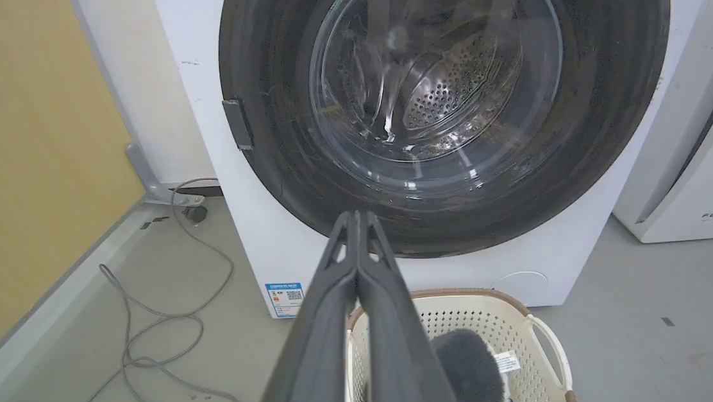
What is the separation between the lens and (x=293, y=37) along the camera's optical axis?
352 mm

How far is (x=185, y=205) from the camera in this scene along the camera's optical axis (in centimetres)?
104.7

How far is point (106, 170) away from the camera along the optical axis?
34.72 inches

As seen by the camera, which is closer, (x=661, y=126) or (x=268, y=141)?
(x=268, y=141)

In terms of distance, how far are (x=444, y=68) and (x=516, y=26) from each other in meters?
0.096

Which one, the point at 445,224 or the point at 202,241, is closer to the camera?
the point at 445,224

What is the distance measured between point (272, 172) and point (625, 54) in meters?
0.427

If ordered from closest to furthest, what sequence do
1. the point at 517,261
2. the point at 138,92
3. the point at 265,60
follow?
the point at 265,60 → the point at 517,261 → the point at 138,92

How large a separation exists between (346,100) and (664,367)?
737 millimetres

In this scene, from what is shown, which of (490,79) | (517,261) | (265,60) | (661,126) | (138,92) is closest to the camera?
(265,60)

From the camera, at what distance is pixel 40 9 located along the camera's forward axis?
68.2 cm

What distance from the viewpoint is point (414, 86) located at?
0.428m

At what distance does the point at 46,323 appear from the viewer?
72.9 cm

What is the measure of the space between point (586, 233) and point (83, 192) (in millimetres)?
1155

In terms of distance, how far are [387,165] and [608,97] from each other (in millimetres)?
287

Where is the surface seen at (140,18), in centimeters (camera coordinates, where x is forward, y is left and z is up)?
(79.6, 56.2, 47.2)

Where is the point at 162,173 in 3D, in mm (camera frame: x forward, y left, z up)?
(1072, 665, 95)

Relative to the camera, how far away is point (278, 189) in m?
0.427

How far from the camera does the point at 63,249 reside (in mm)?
766

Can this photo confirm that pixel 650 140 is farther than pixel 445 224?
Yes

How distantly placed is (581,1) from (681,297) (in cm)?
71.8

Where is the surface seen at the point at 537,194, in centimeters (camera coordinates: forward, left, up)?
(42.2, -24.9, 0.8)

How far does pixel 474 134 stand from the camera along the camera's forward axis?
45.6 cm
